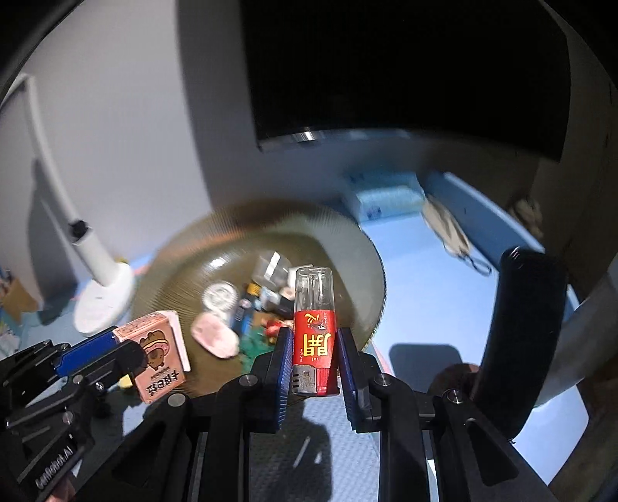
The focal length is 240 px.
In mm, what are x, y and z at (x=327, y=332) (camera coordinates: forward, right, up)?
(124, 9, -32)

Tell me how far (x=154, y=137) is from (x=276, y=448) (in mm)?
427

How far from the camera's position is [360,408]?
0.221 ft

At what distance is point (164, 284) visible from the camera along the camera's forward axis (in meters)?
0.257

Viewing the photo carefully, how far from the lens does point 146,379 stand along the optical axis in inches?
4.77

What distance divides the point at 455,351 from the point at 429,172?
0.422 m

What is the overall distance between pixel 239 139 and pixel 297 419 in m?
0.379

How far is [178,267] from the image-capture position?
11.04 inches

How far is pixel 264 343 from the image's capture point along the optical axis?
0.777 ft

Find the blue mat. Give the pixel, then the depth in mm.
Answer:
(425, 293), 293 mm

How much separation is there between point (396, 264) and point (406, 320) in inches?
3.81

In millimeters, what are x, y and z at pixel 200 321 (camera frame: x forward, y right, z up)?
(242, -123, -54)

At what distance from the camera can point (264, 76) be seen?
18.7cm

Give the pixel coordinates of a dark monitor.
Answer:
[406,69]

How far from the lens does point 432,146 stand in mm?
424

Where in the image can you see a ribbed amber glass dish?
(347, 239)

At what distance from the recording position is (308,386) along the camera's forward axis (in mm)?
108

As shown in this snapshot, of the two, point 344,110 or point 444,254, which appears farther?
point 444,254

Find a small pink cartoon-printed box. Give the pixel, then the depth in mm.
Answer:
(158, 355), 130 mm

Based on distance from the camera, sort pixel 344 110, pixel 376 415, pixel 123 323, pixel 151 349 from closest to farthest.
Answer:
pixel 376 415 < pixel 151 349 < pixel 344 110 < pixel 123 323

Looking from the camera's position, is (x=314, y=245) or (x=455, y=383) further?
(x=314, y=245)
